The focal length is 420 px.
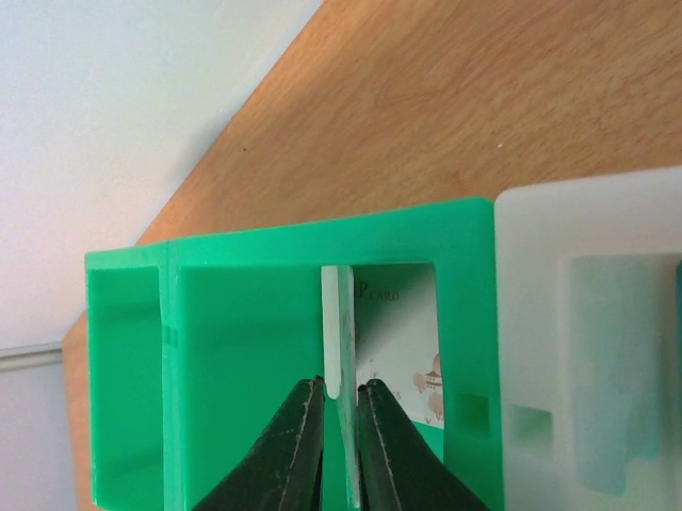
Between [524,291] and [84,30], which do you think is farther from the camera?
[84,30]

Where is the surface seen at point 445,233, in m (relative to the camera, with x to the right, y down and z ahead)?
(0.018, -0.003, 0.070)

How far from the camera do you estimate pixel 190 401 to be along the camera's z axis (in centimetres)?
14.3

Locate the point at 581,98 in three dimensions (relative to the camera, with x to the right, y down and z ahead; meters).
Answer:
(0.073, -0.046, 0.125)

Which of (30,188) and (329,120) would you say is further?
(30,188)

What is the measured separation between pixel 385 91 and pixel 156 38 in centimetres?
11.8

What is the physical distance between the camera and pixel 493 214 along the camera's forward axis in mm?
65

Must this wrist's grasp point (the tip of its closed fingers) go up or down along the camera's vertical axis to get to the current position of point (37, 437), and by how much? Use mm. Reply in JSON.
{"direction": "down", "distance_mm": 250}

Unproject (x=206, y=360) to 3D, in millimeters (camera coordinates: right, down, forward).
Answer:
(-46, 38, 147)

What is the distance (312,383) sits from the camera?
0.290ft

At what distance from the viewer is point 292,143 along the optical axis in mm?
225

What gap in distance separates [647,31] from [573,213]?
9.6 centimetres

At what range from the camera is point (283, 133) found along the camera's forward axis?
0.756 feet

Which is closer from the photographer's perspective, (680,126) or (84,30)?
(680,126)

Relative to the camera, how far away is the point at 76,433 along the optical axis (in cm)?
58.3

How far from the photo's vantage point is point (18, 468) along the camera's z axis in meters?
0.609

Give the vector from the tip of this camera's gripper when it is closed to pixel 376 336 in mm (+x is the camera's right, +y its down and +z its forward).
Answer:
(14, -2, 64)

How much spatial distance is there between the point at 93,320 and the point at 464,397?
0.227m

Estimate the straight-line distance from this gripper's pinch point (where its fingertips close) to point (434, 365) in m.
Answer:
0.057

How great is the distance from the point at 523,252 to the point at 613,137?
85 mm

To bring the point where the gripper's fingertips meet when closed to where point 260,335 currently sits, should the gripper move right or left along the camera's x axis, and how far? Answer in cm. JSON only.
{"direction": "left", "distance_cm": 3.1}

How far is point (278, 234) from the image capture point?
104 millimetres

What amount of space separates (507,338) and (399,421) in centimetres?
2.4

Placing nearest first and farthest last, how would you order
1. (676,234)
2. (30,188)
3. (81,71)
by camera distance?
(676,234) → (81,71) → (30,188)

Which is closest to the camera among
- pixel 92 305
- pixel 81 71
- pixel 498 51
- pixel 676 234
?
pixel 676 234

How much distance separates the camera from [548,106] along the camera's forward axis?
132mm
